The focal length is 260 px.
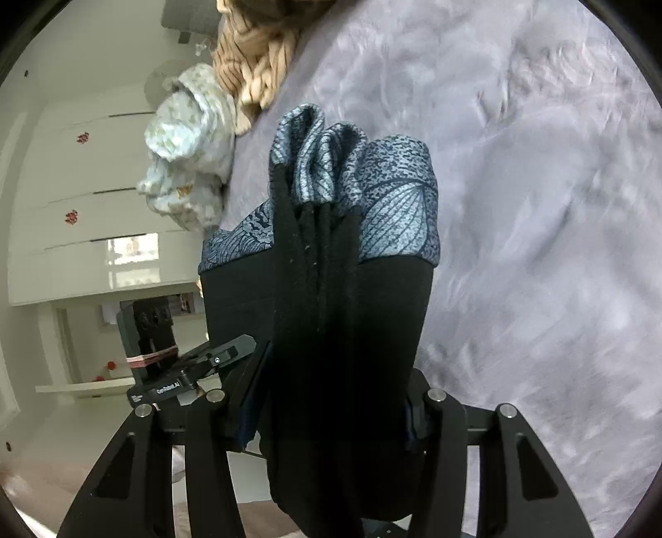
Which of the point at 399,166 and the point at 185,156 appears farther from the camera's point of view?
the point at 185,156

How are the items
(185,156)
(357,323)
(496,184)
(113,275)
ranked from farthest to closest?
(113,275)
(185,156)
(496,184)
(357,323)

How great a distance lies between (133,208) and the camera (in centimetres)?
147.8

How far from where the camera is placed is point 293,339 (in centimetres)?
8.0

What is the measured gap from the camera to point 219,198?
26.83 inches

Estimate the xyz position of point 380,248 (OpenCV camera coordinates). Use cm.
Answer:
(1.8, -1.1, 8.5)

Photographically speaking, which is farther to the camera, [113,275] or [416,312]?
[113,275]

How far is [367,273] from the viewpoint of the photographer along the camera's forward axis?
0.08m

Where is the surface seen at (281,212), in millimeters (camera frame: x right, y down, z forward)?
(-16, -24, 85)

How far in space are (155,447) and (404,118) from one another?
22.5 cm

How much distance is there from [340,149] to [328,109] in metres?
0.18

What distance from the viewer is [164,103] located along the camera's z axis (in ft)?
1.65

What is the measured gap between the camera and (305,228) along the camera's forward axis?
0.09 m

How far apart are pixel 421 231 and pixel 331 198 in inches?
1.33

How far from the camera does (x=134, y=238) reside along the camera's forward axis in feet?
4.99

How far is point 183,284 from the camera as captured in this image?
1.81 meters

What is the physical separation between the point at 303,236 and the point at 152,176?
0.74 meters
